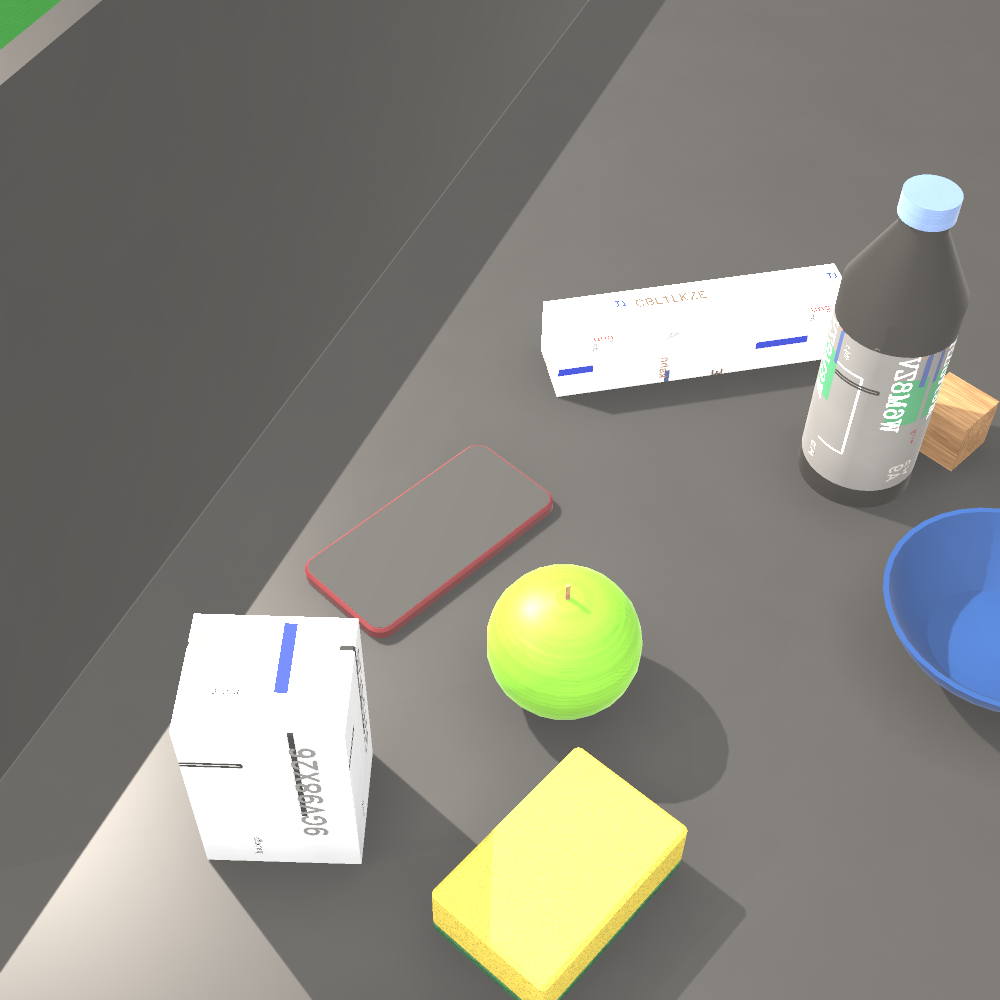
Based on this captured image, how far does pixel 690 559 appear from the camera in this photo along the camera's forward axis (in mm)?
812

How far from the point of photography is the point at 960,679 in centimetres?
75.5

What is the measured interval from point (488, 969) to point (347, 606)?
21.9 cm

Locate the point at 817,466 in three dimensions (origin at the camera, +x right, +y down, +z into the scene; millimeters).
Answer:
(186, -20, 835)

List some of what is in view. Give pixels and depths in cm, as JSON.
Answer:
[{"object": "block", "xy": [957, 422], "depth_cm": 83.8}]

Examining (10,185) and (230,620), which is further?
(10,185)

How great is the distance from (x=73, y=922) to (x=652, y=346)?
1.535 feet

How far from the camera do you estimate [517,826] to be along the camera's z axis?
660mm

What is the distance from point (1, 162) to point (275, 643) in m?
0.306

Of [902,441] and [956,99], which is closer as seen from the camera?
[902,441]

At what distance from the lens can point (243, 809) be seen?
647 millimetres

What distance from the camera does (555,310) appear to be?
0.888m

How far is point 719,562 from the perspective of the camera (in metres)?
0.811

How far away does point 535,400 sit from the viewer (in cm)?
89.6

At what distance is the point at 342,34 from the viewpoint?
1.050 m

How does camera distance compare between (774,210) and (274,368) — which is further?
(274,368)

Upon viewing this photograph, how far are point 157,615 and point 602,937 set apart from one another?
1.000 ft

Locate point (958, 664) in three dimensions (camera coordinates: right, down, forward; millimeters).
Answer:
(245, 88, 761)
